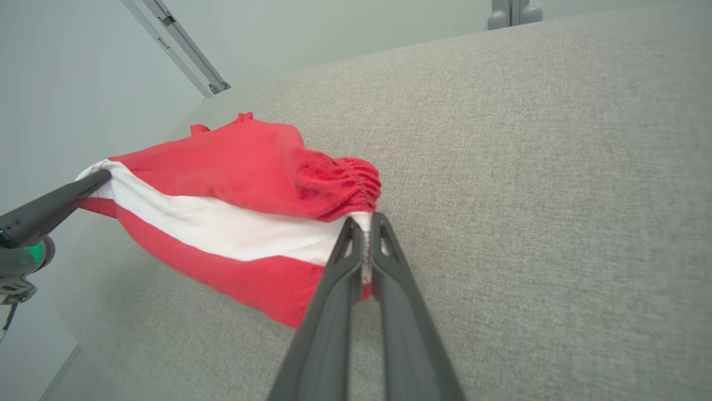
Input: Let me check the distance from point (609, 40) to point (513, 151). Give it in centimeters. Return JSON.
Output: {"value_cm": 15.5}
Input: Let me check the distance from point (336, 269) to point (157, 205). Give it in centimeters. Return JSON.
Output: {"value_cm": 19.0}
Input: Let me check the distance from point (476, 319) to point (623, 352). Give it in centimeters. Return JSON.
Output: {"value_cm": 6.2}
Input: Which has the larger distance to the camera, point (513, 151) or point (623, 352)? Return JSON.
Output: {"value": "point (513, 151)"}
Input: Camera-wise, point (336, 269) or point (157, 205), which is closer? Return JSON.
Output: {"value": "point (336, 269)"}
Input: Point (609, 40) or point (485, 266): which one is farther away from the camera? Return JSON.
Output: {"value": "point (609, 40)"}
